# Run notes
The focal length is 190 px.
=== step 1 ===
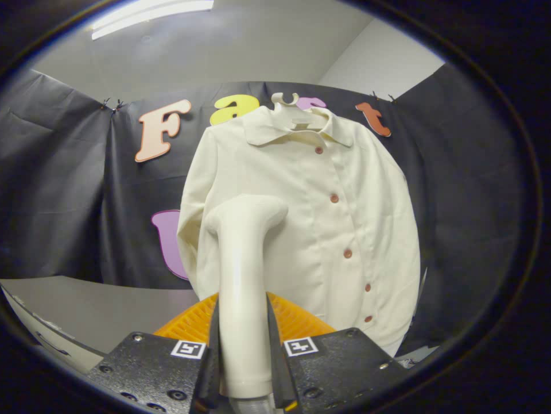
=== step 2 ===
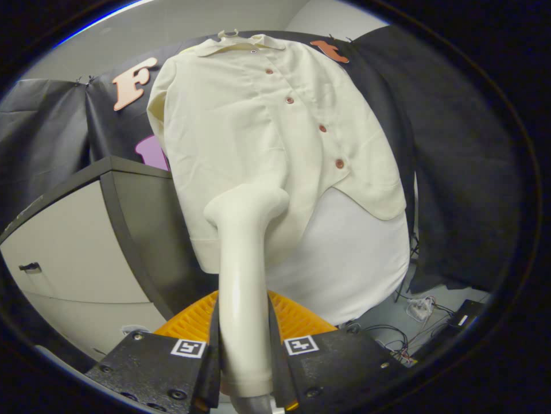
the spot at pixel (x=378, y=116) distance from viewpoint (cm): 68
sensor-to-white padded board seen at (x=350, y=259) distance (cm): 30
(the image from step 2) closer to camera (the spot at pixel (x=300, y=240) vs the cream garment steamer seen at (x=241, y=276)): cream garment steamer seen at (x=241, y=276)
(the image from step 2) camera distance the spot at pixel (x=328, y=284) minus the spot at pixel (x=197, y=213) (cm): 4
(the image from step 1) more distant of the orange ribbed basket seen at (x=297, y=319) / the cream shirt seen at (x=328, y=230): cream shirt
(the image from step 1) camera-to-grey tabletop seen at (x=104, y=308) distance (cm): 22
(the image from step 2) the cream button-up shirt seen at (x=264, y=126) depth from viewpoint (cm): 28
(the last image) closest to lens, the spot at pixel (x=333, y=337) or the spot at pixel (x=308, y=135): spot at pixel (x=333, y=337)
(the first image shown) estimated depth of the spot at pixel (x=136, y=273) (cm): 53
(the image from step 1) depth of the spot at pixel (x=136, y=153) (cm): 59
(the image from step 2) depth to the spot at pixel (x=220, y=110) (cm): 26
